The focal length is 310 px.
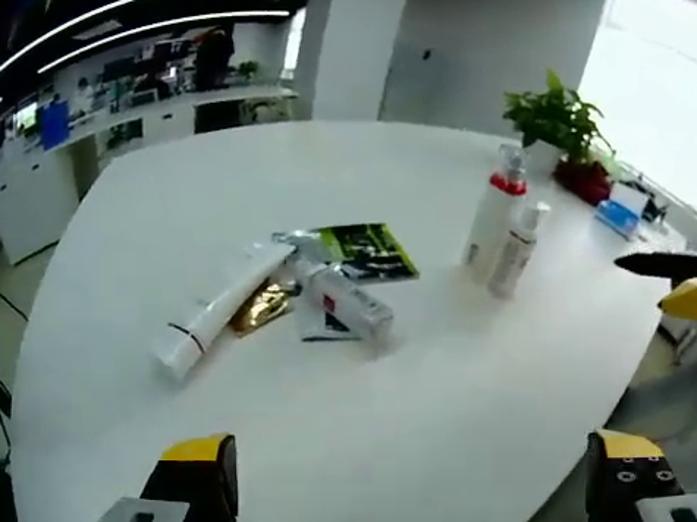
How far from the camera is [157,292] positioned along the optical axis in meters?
0.302

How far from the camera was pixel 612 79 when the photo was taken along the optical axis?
4.372 feet

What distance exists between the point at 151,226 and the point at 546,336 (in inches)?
22.00

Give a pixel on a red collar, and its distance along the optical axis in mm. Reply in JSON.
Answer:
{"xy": [506, 184], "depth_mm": 293}

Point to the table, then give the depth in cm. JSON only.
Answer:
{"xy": [388, 428], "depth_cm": 20.1}

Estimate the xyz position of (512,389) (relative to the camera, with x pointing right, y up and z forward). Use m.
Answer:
(0.144, -0.112, 0.230)

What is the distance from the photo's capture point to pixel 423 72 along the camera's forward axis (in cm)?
277.4

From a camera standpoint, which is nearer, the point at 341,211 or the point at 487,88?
the point at 341,211

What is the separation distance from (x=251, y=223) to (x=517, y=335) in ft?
1.204

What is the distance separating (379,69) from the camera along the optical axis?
8.376ft

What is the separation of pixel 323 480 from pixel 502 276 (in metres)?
0.280

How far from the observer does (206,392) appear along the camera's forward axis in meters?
0.215

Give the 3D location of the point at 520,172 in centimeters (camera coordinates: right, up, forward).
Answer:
(17.7, 10.1, 28.7)

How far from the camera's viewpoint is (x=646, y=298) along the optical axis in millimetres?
375

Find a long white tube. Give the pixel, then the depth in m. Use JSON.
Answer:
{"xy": [216, 321], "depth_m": 0.250}

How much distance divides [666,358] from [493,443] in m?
2.094

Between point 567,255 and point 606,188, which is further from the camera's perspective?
point 606,188

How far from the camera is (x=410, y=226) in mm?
453

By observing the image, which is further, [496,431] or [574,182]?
[574,182]

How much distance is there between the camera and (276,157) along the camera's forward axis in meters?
0.676
